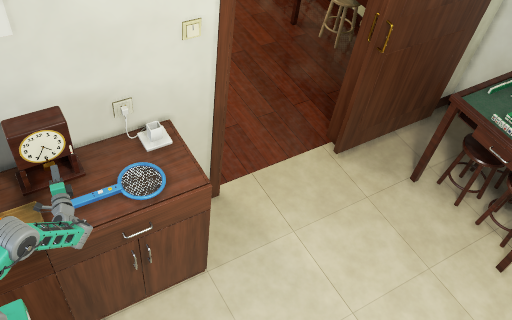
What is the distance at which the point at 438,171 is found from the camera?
349.4 cm

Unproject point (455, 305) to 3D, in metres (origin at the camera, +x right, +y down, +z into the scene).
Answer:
(1.151, 0.840, 2.807)

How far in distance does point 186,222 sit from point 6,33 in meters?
1.077

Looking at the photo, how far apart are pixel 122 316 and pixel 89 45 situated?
143.2cm

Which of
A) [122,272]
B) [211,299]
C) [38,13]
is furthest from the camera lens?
[211,299]

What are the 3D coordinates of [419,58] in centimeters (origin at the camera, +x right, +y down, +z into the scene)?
(105.6, -65.6, 314.2)

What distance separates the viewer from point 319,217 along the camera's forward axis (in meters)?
3.113

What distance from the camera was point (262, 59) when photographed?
413.5 cm

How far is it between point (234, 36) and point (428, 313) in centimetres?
276.4

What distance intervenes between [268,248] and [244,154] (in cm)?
76.0

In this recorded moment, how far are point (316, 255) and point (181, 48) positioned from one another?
149.3 cm

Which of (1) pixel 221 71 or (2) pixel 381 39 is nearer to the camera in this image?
(1) pixel 221 71

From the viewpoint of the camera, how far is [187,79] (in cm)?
229.0

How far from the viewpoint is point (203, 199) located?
2.200m

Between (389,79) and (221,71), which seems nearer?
(221,71)

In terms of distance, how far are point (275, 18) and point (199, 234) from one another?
9.153ft

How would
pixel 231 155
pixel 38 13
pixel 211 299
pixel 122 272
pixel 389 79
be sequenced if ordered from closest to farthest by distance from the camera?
pixel 38 13 < pixel 122 272 < pixel 211 299 < pixel 389 79 < pixel 231 155

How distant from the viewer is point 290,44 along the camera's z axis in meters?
4.322

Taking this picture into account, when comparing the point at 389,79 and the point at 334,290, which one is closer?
the point at 334,290

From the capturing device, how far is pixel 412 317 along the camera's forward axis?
8.952 feet

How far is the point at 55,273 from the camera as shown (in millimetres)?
2037

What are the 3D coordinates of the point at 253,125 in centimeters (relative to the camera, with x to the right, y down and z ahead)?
(-1.9, -25.5, 359.8)

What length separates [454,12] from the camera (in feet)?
9.783
